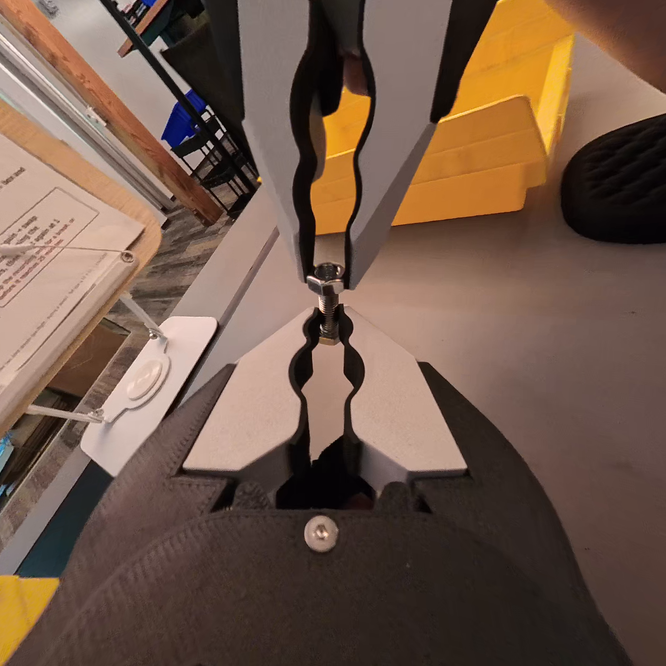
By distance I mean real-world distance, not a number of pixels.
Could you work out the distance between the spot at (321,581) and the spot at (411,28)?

136 mm.

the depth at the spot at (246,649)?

39 mm.

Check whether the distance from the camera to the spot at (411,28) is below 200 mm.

Yes.

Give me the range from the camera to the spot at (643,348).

170 mm.

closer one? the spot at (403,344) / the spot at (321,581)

The spot at (321,581).

